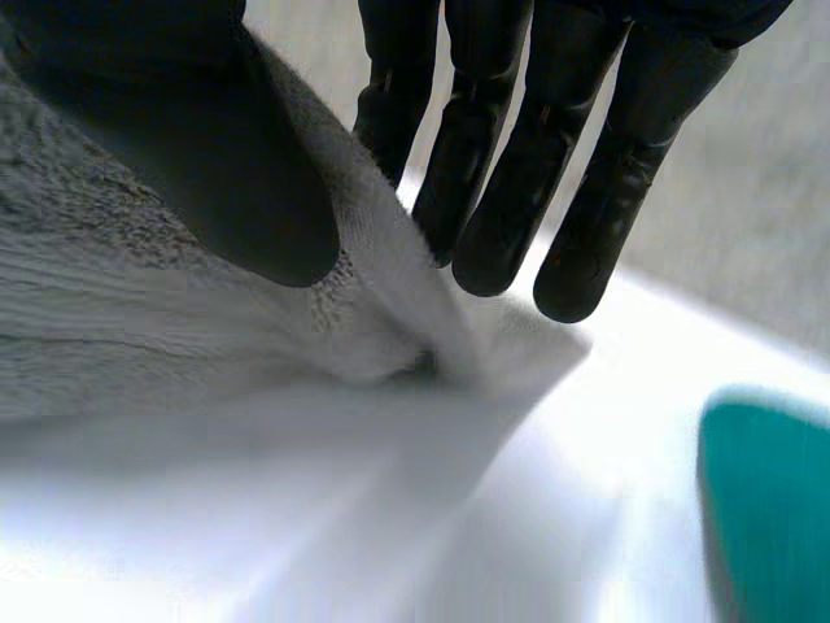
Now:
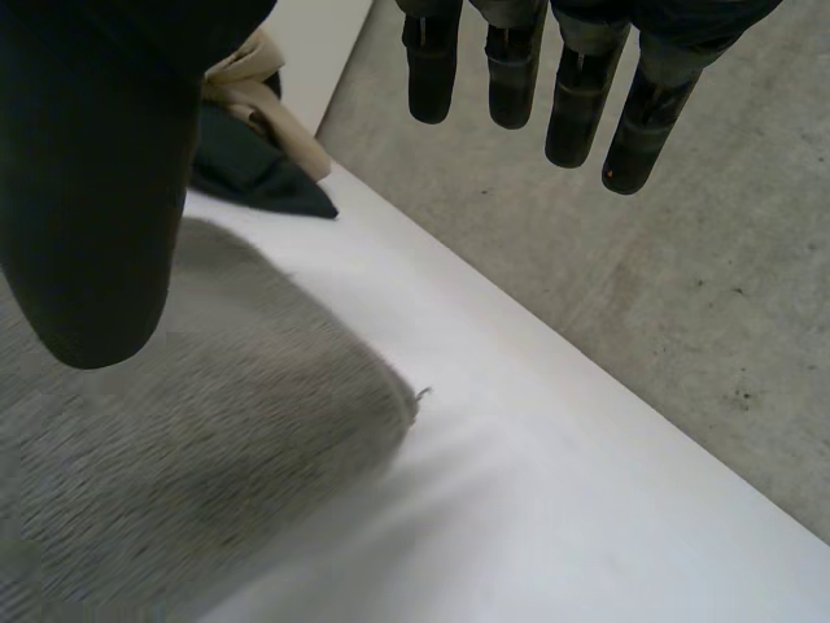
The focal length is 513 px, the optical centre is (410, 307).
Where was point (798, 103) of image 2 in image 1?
out of view
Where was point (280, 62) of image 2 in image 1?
out of view
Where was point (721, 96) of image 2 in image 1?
out of view
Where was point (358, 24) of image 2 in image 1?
out of view
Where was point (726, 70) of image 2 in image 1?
out of view
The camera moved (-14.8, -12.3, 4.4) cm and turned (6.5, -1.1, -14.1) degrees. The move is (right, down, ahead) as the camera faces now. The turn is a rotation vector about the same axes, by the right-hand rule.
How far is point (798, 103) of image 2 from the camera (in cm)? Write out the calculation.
Same point in image 1: out of view, so can't triangulate
Depth by eye ~ 53.1 cm
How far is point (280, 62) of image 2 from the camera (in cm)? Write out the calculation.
Same point in image 1: out of view, so can't triangulate
Depth by eye ~ 62.6 cm
